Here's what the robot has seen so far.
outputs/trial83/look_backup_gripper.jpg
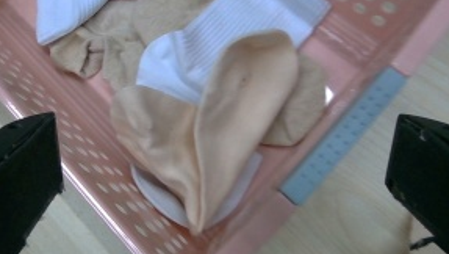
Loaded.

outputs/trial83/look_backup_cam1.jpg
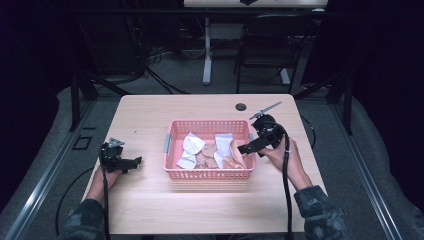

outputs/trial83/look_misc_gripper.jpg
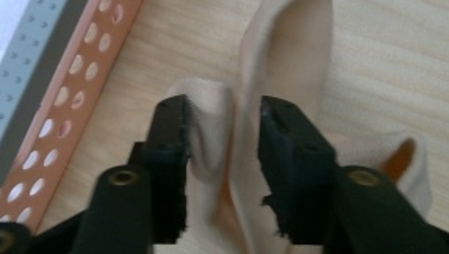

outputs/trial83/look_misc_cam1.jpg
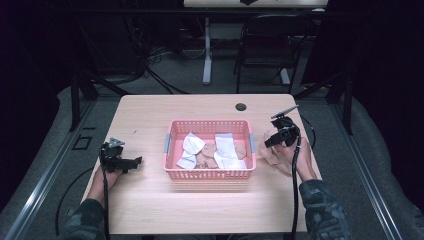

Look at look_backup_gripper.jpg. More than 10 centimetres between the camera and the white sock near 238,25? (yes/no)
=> yes
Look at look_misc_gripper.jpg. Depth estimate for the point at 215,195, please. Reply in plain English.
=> 14.3 centimetres or so.
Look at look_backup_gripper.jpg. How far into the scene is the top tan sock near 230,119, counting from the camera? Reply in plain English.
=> Close to 21.2 centimetres.
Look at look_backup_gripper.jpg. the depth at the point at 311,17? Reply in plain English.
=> The point at 311,17 sits about 25.0 centimetres away.
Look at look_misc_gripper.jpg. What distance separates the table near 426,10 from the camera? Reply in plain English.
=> Close to 16.5 centimetres.
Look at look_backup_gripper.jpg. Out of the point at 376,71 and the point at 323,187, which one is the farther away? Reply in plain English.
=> The point at 323,187 lies farther out.
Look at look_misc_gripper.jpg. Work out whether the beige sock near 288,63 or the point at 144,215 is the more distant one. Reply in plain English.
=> The beige sock near 288,63 is the more distant one.
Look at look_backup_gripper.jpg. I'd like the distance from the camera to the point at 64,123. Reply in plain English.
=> The point at 64,123 sits about 21.4 centimetres away.
